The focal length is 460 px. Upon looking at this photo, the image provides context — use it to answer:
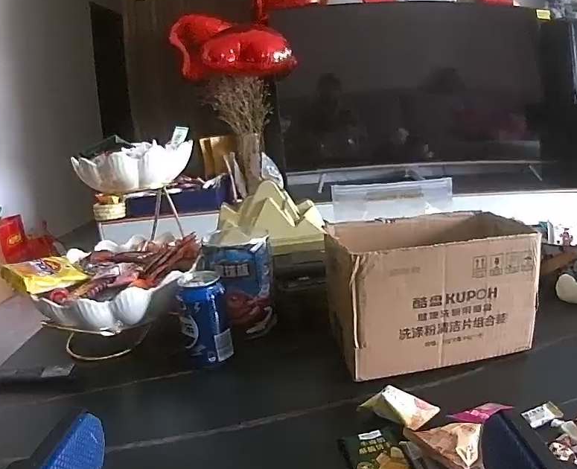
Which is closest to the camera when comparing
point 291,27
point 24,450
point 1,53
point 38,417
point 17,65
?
point 24,450

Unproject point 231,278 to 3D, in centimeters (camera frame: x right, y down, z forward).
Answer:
(-7.6, 5.8, 59.9)

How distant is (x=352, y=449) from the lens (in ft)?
1.22

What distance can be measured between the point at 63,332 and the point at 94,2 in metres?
4.03

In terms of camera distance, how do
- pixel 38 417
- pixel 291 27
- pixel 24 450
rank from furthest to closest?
pixel 291 27 → pixel 38 417 → pixel 24 450

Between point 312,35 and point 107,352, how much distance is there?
60.59 inches

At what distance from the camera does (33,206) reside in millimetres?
2793

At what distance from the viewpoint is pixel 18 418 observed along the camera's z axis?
0.46 metres

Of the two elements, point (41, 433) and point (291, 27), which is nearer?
point (41, 433)

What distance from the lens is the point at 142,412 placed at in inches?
18.63

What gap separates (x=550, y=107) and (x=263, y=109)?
127.2 centimetres

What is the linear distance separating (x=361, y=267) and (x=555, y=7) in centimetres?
196.7

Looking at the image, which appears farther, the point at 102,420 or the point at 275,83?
the point at 275,83

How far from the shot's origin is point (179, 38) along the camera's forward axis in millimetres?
1759

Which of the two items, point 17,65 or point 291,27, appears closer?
point 291,27

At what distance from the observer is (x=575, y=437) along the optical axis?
13.17 inches

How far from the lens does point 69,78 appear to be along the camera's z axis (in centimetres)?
328.8

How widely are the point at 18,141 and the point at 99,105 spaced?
128.2cm

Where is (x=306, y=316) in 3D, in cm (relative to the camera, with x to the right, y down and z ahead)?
(2.5, 11.6, 64.1)

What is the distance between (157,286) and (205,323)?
0.283ft

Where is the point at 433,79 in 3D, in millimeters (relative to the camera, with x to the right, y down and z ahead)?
(598, -658, 1768)

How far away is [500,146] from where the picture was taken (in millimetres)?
1831

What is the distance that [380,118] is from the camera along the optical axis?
1.84 meters
